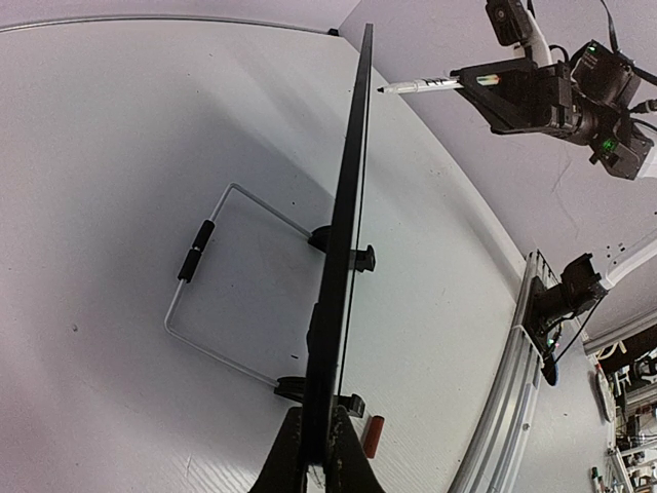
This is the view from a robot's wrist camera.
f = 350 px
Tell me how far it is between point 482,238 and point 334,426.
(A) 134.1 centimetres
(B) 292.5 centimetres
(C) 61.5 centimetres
(C)
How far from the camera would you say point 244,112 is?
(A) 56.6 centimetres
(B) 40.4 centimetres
(B)
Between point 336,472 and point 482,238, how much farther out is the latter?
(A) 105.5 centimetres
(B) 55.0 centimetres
(B)
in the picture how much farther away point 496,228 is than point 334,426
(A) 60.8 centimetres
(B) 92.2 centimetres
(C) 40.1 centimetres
(A)
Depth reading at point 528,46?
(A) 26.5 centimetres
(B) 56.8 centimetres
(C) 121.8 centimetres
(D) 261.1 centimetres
(A)
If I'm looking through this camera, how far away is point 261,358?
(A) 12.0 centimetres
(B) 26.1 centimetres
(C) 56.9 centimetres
(B)
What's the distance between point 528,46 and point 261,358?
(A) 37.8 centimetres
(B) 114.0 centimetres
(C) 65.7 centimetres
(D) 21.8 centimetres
(A)
